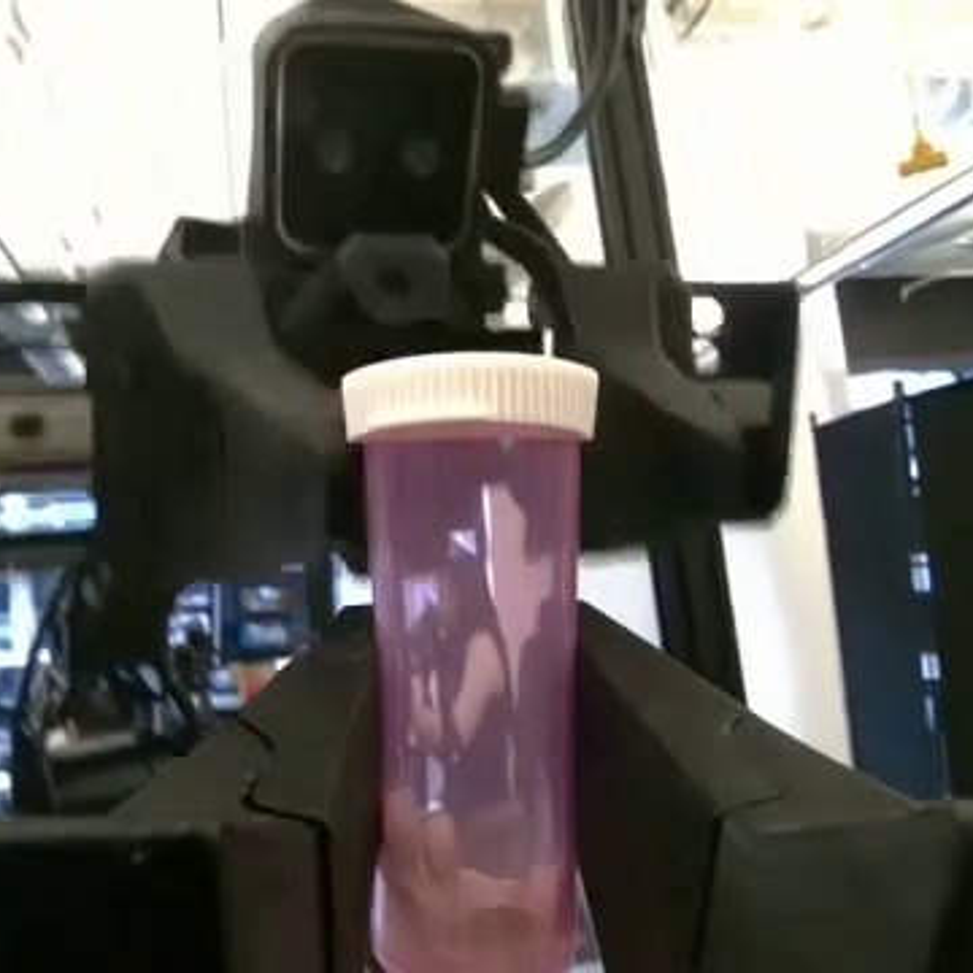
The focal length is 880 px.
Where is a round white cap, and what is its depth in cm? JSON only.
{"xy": [466, 387], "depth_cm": 8.6}
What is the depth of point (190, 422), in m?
0.141
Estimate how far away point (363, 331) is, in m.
0.180
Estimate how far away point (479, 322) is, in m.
0.186
